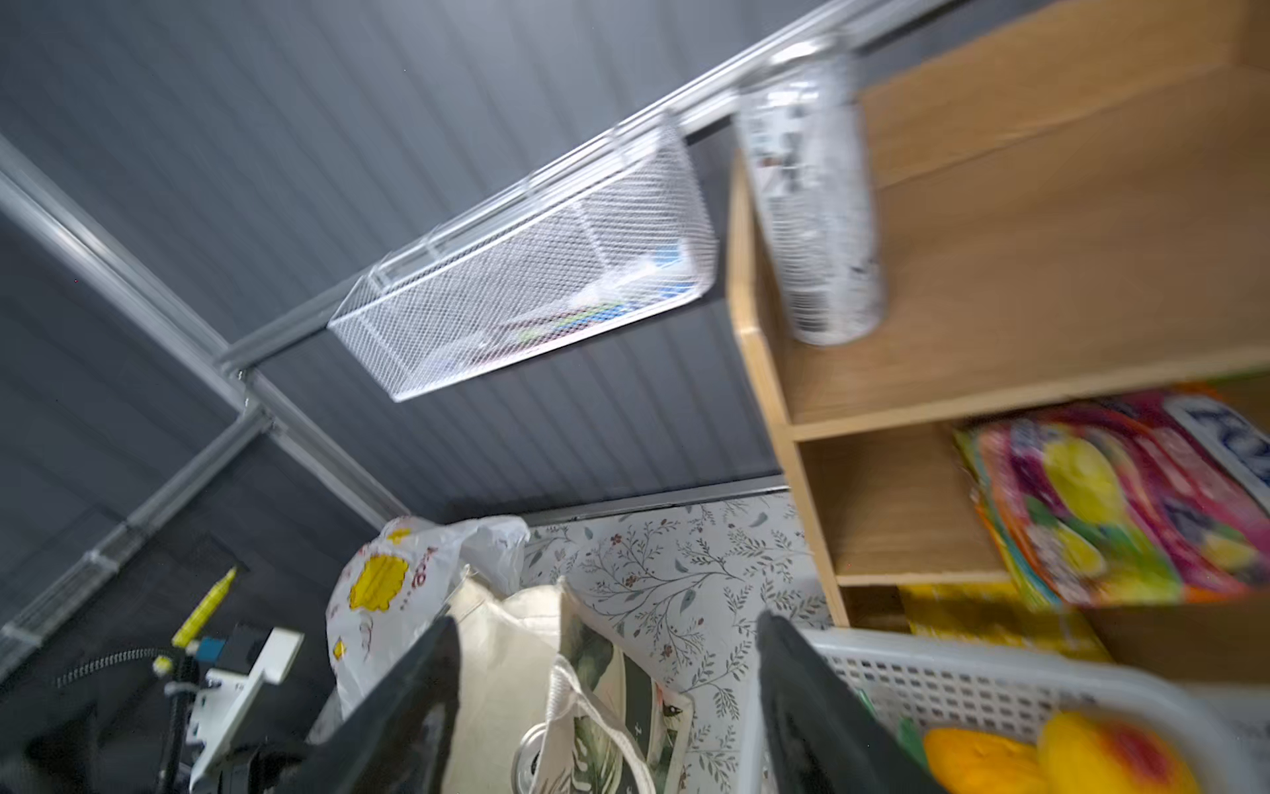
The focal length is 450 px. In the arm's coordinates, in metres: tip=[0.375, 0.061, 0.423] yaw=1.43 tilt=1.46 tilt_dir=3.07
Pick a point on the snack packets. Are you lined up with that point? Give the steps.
Snack packets: pixel (1128, 494)
Going straight down, the gripper lands at: (762, 793)
Gap right in the image ≈ 0.217 m
Gap up in the image ≈ 0.132 m
Image right, in the arm's axes = (cos(yaw), sin(yaw)) = (cos(1.43), sin(1.43)) = (0.140, 0.990)
Image up, in the arm's axes = (-sin(yaw), cos(yaw)) = (-0.990, 0.140)
Move = gap right × image right + gap up × image up = 0.217 × (0.140, 0.990) + 0.132 × (-0.990, 0.140) = (-0.100, 0.233) m
New position = tip + move = (0.375, 0.061) + (-0.100, 0.233) = (0.275, 0.294) m
Length of the move = √((-0.100)² + 0.233²) = 0.254 m
Lined up (within 0.02 m)? 0.254 ≥ 0.02, so no
